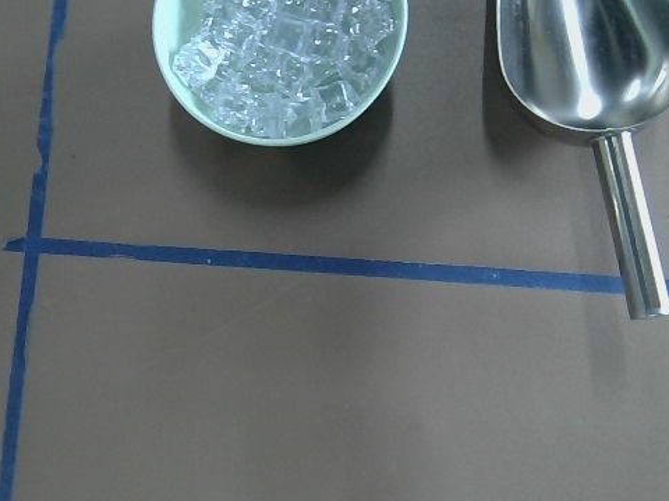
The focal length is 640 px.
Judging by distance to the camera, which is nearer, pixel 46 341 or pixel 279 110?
pixel 279 110

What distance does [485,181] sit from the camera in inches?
15.12

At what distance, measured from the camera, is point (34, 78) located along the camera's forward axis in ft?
1.342

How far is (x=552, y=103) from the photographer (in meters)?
0.360

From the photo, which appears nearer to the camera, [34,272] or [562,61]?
[562,61]

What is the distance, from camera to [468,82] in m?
0.389

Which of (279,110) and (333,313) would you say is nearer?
(279,110)

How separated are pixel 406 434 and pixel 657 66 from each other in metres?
0.249

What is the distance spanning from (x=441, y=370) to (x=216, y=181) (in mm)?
177

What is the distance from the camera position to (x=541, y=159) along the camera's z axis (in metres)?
0.383

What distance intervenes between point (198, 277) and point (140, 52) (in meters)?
0.148

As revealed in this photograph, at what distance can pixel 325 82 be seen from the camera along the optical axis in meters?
0.355

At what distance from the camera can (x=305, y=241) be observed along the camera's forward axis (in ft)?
1.277

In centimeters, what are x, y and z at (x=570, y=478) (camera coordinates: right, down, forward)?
(13.4, 13.0, 36.8)

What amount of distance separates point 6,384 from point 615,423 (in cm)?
36.5

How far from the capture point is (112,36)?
0.408 metres

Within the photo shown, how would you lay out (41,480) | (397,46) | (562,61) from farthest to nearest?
(41,480) → (562,61) → (397,46)

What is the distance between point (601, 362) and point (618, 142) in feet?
0.411

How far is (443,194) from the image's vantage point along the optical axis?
385mm

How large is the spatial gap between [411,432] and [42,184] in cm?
27.4

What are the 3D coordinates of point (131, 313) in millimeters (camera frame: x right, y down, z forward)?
(-125, 39, 394)

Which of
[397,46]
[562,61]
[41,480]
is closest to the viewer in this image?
[397,46]

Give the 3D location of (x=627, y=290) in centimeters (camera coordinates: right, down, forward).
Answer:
(14.7, 2.0, 32.5)
